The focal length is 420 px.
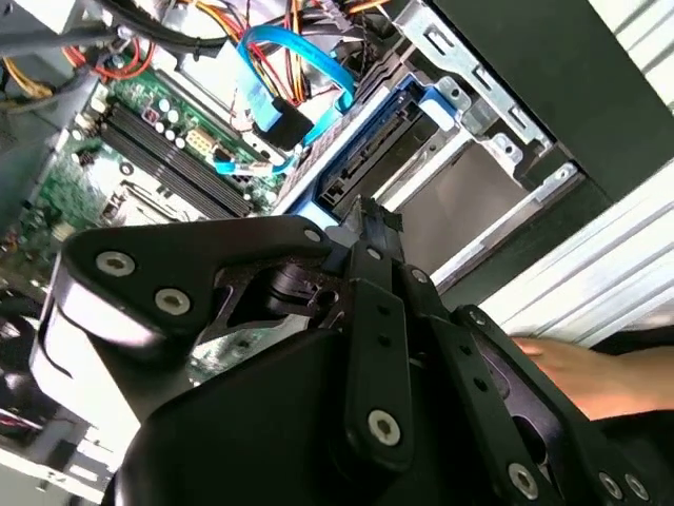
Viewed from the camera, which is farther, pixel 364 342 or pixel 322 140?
pixel 322 140

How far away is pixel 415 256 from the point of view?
0.289 meters

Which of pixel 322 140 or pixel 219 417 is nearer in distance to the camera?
pixel 219 417

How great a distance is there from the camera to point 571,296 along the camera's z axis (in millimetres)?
415

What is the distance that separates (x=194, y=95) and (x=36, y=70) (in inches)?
4.86

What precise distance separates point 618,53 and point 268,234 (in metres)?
0.148

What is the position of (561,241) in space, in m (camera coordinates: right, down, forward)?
(0.105, -0.004, 0.193)

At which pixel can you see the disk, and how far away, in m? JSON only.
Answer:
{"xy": [392, 139], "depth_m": 0.193}

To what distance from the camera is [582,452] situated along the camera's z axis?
0.084m

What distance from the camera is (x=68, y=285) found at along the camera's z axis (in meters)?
0.067

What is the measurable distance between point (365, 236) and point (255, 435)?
0.086 meters

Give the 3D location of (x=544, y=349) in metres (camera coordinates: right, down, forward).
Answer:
(0.215, 0.101, 0.424)

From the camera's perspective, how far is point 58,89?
308 millimetres

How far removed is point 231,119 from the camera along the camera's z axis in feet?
1.091

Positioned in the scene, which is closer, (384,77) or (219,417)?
(219,417)

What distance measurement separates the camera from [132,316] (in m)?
0.065

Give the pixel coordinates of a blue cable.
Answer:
(325, 65)

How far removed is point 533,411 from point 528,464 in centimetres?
3.2

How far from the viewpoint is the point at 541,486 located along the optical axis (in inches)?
2.65
